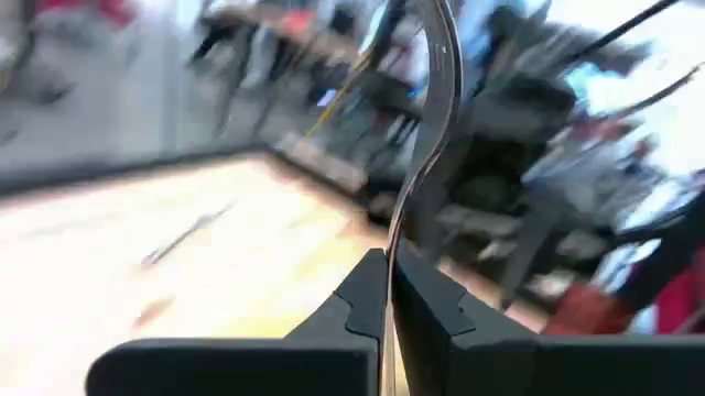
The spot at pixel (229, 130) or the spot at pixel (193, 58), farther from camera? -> the spot at pixel (193, 58)
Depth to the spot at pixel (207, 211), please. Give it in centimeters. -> 51.6 cm
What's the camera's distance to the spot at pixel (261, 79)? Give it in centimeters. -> 372.0 cm
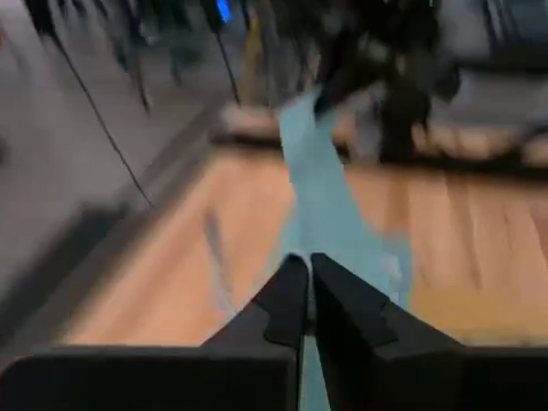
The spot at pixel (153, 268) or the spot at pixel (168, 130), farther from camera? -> the spot at pixel (168, 130)
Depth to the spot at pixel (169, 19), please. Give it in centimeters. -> 356.3 cm
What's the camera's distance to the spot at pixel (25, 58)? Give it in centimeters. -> 399.4 cm
